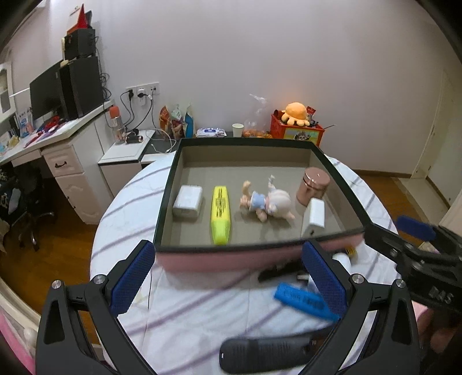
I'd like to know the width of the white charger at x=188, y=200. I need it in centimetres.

My estimate is 3.9 cm.

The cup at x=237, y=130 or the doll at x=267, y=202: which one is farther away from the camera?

Probably the cup.

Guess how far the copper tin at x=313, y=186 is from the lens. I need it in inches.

I'd say 10.0 in.

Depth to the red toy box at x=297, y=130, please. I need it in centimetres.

I'd estimate 101.4 cm.

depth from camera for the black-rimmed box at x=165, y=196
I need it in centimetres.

The camera is 21.7 cm from the black-rimmed box at x=165, y=196.

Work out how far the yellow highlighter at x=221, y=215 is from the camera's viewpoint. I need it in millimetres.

246 mm, roughly.

